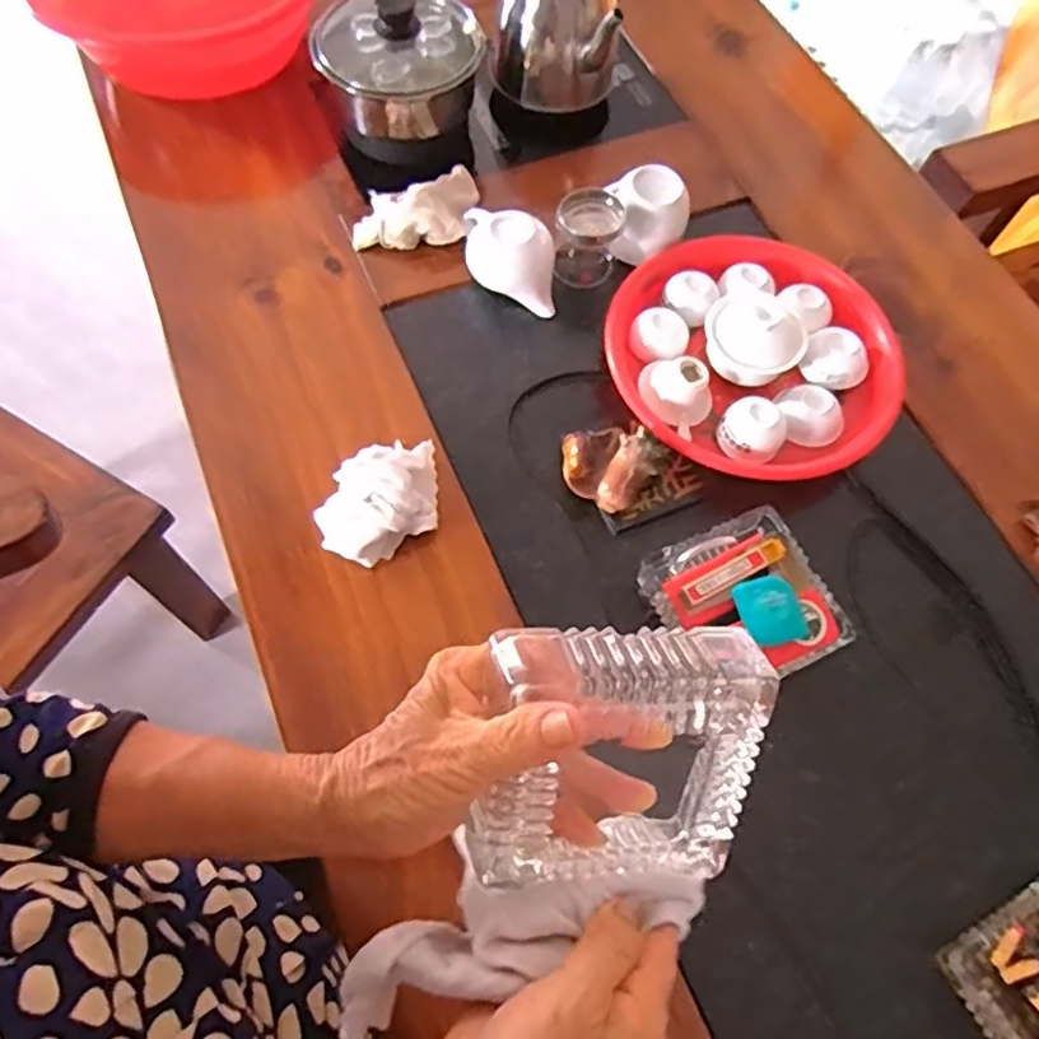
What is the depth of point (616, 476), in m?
0.597
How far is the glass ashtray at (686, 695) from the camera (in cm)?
32.2
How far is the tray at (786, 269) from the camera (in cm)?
67.5
